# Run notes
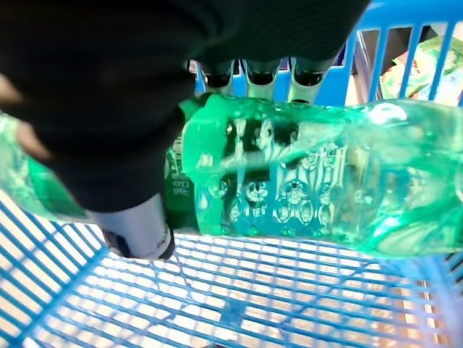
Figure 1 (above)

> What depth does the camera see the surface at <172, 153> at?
9.5 centimetres.
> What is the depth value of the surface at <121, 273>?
26.3 centimetres.
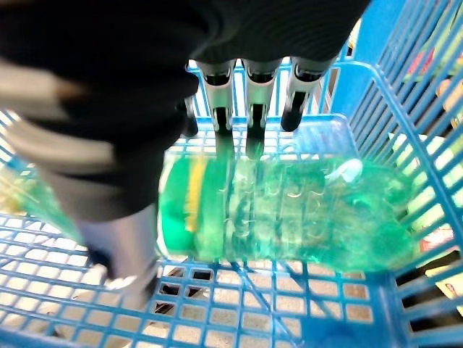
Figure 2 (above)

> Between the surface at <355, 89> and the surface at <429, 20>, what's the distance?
9.8 centimetres.
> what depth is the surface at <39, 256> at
22.2 centimetres.
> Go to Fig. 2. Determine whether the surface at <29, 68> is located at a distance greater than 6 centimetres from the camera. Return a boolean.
False
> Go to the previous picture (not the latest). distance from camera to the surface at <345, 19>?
6.3 centimetres.
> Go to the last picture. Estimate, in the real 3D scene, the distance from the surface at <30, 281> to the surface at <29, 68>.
24.1 centimetres.
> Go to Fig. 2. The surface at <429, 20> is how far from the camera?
15.4 centimetres.
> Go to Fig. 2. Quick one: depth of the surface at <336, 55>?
8.9 centimetres.
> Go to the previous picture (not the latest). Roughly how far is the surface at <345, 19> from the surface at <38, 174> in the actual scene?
13.4 centimetres.
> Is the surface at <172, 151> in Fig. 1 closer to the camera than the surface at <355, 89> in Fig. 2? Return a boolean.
True
